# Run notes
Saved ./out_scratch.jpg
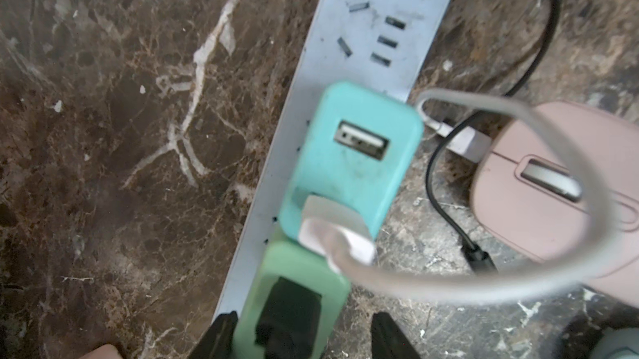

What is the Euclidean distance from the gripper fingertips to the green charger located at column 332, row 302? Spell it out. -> three centimetres
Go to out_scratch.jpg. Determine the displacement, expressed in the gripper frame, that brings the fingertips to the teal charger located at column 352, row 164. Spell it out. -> right by one centimetre, up by six centimetres, back by zero centimetres
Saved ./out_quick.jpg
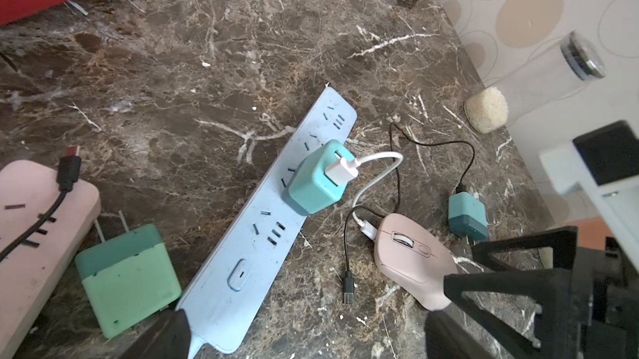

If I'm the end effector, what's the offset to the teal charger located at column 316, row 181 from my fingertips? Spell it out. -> right by one centimetre, up by zero centimetres, forward by nine centimetres
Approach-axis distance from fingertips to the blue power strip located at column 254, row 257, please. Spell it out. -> eight centimetres
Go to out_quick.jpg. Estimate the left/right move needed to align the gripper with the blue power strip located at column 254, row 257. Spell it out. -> left by three centimetres
